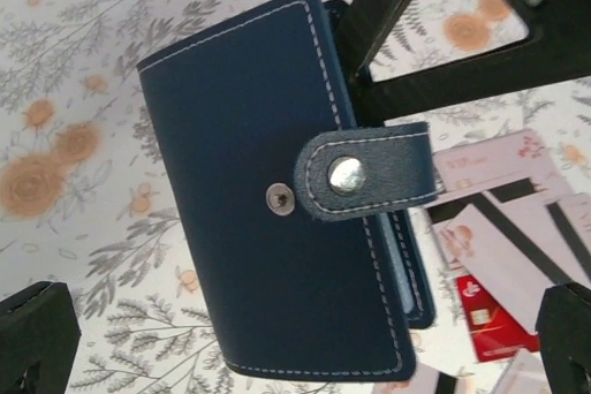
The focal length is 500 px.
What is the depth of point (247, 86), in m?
0.14
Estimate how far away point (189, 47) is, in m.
0.15
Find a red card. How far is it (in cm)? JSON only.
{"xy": [499, 335], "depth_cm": 32.2}
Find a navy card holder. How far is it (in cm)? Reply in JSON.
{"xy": [298, 183], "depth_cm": 11.9}
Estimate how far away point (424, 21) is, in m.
0.43
